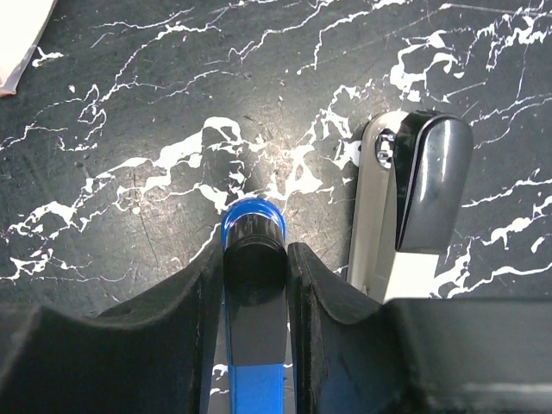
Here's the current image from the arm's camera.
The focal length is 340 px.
Prompt: Give the horizontal offset in the image from the fingertips to the stapler at (415, 153). Measure in millimeters.
Response: My estimate is 68 mm right.

Prompt: how far is the stapler at (415, 153) in front of gripper along the direction its pointing
Measure in millimeters.
Response: 28 mm along the approach axis.

